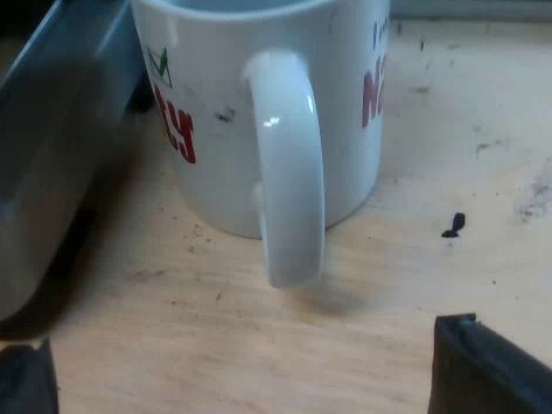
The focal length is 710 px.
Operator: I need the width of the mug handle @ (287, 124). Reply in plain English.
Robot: Probably around 1.6 centimetres.
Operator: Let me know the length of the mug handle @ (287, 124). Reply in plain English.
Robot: It measures roughly 6.8 centimetres.
